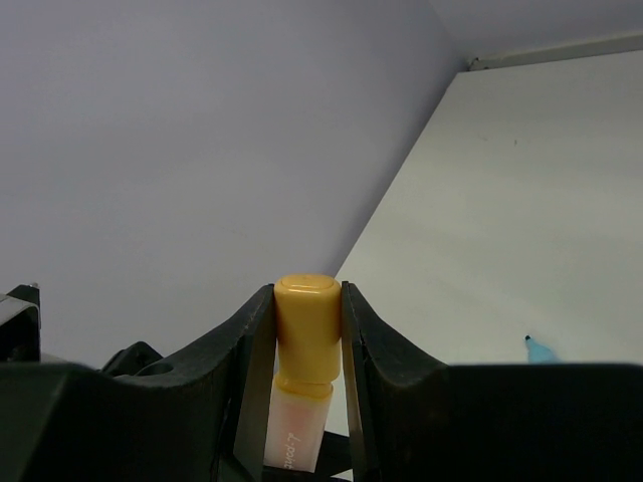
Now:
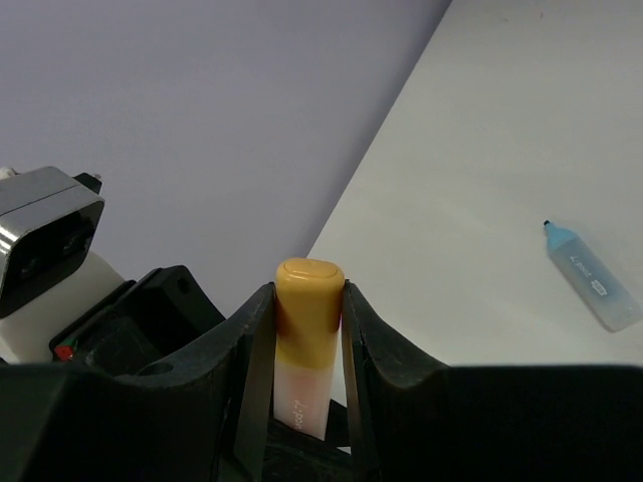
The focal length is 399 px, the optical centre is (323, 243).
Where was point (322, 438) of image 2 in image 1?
moved
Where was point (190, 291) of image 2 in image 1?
moved
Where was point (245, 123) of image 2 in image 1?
[257, 207]
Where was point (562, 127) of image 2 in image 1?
[543, 251]
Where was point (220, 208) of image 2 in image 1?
[226, 283]
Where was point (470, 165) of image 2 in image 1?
[463, 270]
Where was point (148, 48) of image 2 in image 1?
[176, 141]
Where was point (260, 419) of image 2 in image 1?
on the gripper
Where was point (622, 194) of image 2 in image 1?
[594, 323]
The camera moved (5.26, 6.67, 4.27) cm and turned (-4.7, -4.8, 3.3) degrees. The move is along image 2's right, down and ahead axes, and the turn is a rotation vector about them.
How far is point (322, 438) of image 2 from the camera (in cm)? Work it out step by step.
In image 1: it moved, so can't triangulate
Depth by eye ≈ 16.9 cm
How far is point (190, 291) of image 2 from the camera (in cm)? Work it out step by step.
In image 1: it moved, so can't triangulate
Depth by eye ≈ 18.3 cm
